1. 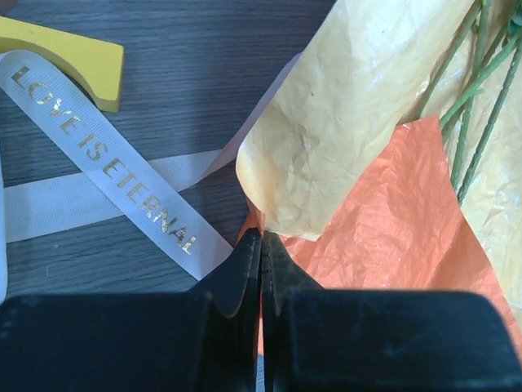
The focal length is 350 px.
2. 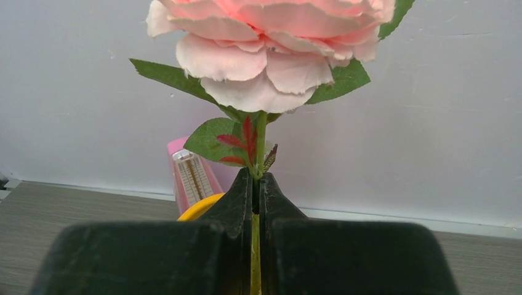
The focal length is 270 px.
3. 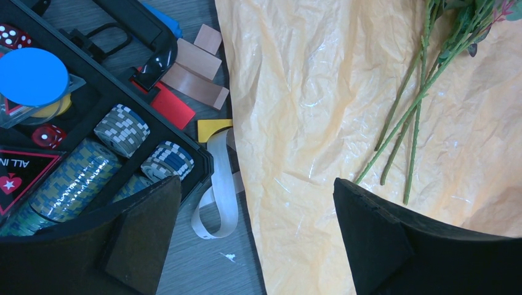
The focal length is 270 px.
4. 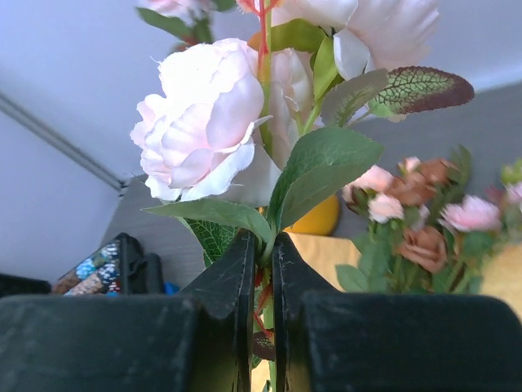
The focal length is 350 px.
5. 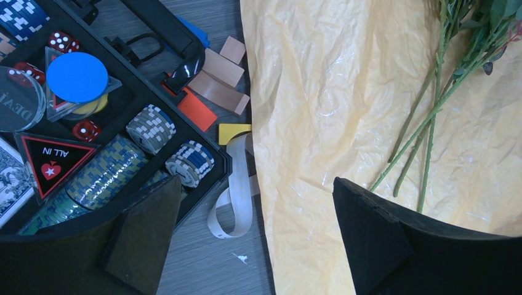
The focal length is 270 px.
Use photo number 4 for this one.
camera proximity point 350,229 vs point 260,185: Point 260,185.
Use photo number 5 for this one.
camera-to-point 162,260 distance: 0.12 metres.
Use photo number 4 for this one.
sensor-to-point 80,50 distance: 0.67 metres.
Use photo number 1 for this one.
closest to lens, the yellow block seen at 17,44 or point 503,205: The yellow block seen at 17,44.
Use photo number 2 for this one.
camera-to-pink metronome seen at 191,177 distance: 0.37 metres.
